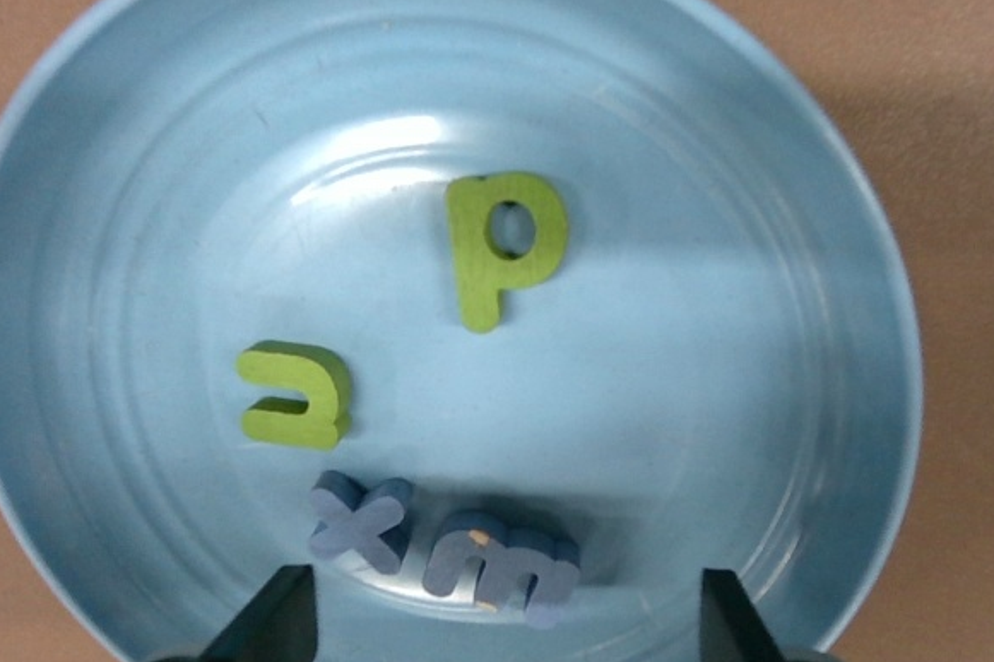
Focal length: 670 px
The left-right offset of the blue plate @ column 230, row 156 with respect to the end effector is 5.7 cm left.
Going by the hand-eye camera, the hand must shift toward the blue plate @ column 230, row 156 up.
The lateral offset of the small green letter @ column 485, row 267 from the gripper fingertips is 0.3 cm left.
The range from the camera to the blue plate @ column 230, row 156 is 14.0 cm.
